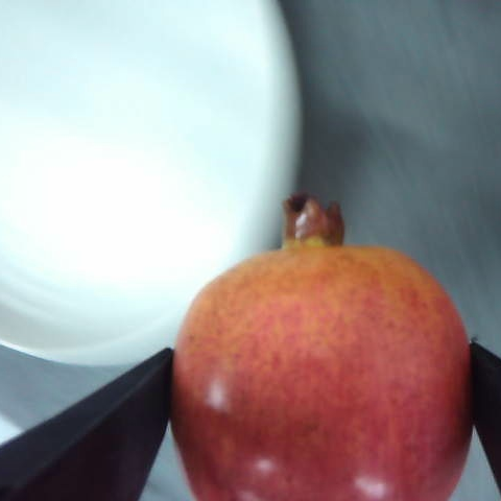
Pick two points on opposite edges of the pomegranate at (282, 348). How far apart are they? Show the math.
True span ~ 6.6 cm
Edges: (176, 348), (468, 348)
Apparent span = 468 - 176 = 292 px
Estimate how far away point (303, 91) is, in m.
0.192
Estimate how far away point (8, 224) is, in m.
0.223
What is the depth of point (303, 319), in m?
0.093
